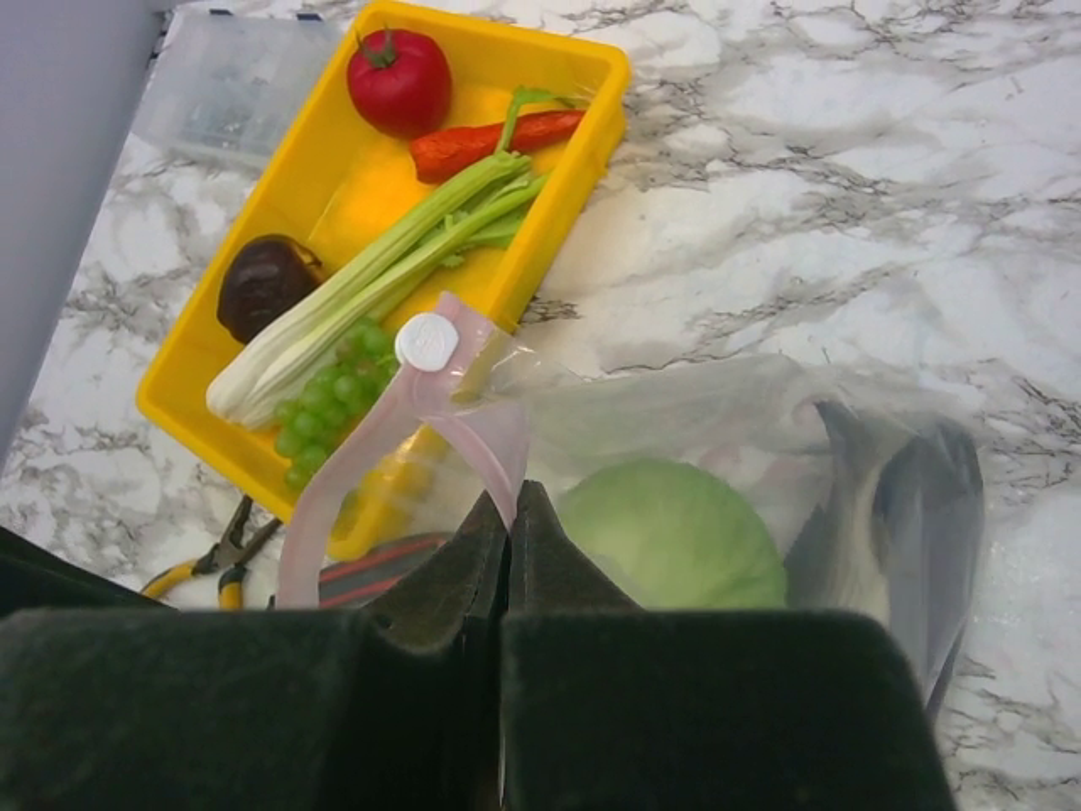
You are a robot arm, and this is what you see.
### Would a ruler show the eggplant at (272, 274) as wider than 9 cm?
No.

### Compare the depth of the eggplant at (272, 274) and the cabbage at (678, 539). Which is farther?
eggplant

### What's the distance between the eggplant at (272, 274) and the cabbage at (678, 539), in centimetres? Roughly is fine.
35

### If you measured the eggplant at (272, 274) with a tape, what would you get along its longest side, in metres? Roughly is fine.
0.08

